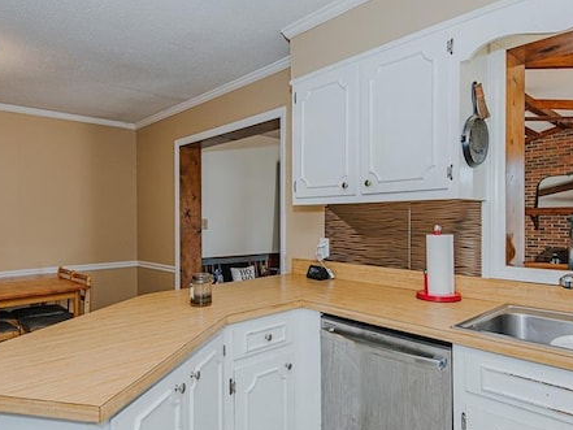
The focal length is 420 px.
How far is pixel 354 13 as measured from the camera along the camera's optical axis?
2.21m

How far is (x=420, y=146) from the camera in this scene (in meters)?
1.88

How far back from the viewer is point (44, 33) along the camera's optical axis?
2478 mm

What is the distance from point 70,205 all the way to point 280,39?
3036mm

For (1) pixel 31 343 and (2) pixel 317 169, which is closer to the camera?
(1) pixel 31 343

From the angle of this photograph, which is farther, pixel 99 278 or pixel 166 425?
pixel 99 278

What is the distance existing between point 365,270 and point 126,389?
5.28 ft

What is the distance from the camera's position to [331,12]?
2.28 meters

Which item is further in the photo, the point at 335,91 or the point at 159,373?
the point at 335,91

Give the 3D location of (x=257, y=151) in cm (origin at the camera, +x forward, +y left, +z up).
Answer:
(511, 35, 78)

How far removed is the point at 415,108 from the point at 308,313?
105cm

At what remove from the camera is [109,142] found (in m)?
4.70

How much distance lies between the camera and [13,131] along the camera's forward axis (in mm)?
4068

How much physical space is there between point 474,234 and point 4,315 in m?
3.60

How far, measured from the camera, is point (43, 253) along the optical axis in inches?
166

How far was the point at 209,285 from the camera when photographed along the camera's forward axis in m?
1.87

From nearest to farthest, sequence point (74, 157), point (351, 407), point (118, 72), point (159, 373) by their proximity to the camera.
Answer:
point (159, 373) < point (351, 407) < point (118, 72) < point (74, 157)

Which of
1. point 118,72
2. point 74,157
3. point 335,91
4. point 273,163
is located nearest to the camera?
point 335,91

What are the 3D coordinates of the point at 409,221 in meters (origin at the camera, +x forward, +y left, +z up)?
(2.22, -0.65, -0.03)

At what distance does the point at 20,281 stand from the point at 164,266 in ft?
4.28

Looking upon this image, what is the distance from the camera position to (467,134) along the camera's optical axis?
1.75m

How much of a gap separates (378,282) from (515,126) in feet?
3.34

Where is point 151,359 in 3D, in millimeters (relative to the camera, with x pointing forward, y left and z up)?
(1195, 392, -418)
